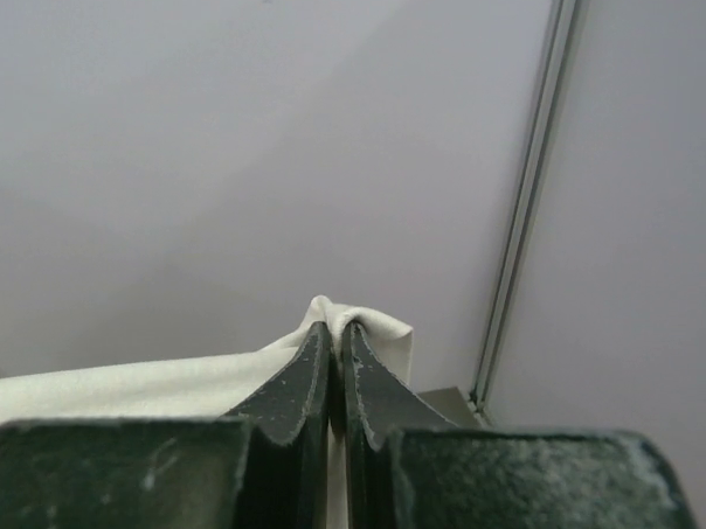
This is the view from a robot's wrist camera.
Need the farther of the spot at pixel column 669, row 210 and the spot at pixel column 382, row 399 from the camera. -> The spot at pixel column 669, row 210
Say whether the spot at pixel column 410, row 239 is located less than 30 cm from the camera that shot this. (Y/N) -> N
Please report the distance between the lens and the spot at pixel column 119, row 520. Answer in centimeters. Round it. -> ~3 cm
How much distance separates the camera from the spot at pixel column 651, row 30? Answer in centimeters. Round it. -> ~50 cm
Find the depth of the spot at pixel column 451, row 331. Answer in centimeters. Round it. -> ~87 cm
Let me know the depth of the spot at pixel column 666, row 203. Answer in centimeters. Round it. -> ~50 cm
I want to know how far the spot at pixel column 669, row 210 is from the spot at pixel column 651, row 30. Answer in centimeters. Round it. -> ~20 cm
